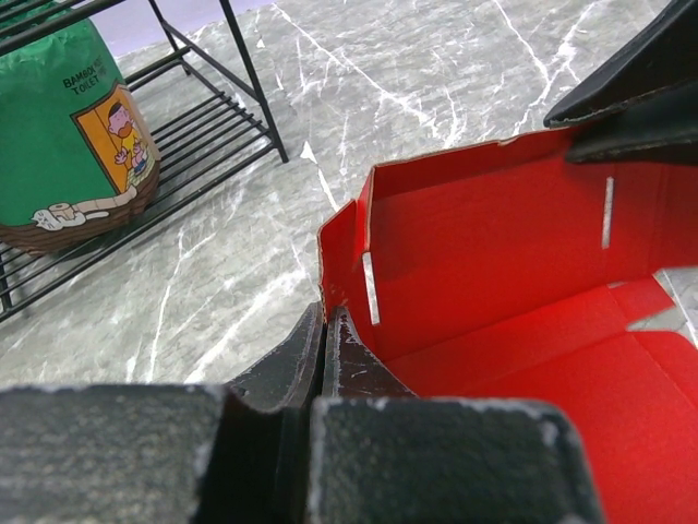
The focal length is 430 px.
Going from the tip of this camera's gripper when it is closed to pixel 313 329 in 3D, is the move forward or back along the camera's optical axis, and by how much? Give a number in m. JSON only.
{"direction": "back", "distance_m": 0.032}

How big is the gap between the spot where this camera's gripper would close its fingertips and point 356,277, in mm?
19

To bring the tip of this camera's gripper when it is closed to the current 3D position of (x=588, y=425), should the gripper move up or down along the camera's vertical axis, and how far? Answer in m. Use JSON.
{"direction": "down", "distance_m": 0.052}

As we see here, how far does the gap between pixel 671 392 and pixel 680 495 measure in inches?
1.65

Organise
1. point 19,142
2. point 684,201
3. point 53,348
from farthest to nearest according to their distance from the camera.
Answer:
point 53,348 > point 19,142 > point 684,201

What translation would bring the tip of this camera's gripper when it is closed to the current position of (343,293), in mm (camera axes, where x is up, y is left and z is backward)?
(8, -4, -3)

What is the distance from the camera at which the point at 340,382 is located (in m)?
0.08

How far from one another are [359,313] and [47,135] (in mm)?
203

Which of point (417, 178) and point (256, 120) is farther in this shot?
point (256, 120)

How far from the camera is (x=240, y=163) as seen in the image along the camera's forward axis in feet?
1.03

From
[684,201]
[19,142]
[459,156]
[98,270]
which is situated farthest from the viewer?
[98,270]

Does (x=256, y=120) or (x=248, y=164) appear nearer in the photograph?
(x=248, y=164)

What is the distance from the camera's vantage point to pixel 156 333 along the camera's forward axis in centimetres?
25.7

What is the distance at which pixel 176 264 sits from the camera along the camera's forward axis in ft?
0.94

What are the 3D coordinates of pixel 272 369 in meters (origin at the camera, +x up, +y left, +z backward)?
(-0.022, 0.016, -0.089)

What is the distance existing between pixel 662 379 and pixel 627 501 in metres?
0.06

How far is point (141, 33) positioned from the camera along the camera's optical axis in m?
0.48

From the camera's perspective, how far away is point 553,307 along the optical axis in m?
0.21

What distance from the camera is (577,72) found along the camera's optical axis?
0.33 metres

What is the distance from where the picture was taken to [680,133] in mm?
133

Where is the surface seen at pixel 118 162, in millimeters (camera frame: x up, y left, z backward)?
(65, 145, -268)

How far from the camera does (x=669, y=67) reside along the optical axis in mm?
125

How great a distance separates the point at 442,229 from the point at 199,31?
0.47 metres

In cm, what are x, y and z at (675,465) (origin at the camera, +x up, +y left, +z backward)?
(-8.1, -13.2, -17.0)

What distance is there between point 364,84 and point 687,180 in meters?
0.26

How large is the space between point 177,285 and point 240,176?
0.10 meters

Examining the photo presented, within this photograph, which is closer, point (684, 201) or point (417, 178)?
point (417, 178)
